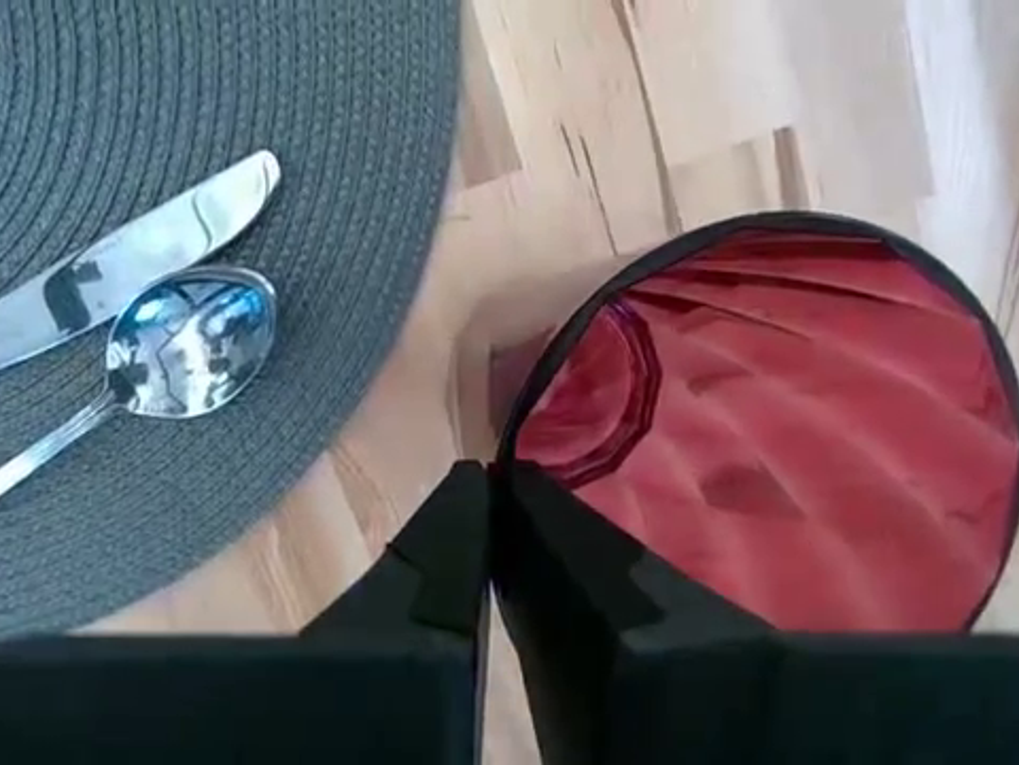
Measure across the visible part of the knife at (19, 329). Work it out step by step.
True size ≈ 1.9 cm
Endpoints: (1, 297), (35, 356)
Size in pixels = √((35 - 1)² + (356 - 297)²) = 68 px
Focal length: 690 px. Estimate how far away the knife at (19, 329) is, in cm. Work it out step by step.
Distance from the camera = focal length × true size / size in pixels = 690 × 1.9 / 68 = 19.3 cm
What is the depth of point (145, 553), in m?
0.215
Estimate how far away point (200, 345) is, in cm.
18.4
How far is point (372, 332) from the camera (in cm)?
21.1
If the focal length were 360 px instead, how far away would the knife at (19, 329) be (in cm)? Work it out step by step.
Distance from the camera = focal length × true size / size in pixels = 360 × 1.9 / 68 = 10.1 cm
